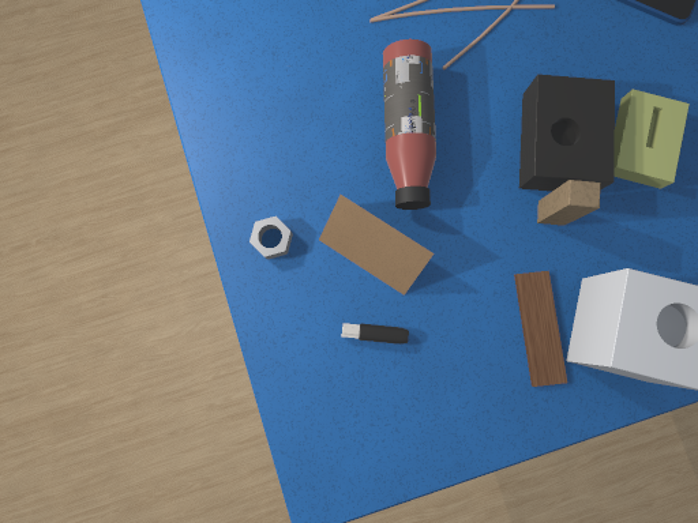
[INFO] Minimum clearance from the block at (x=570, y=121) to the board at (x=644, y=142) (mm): 11
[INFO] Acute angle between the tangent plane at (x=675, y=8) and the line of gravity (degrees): 89
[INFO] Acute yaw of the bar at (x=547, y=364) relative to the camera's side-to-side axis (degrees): 84
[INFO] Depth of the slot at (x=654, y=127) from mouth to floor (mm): 10
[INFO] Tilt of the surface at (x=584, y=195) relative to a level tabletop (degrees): 0
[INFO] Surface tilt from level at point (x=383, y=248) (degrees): 48
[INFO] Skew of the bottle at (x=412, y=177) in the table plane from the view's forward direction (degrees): 2
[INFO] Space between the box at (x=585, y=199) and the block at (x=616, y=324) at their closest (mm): 50
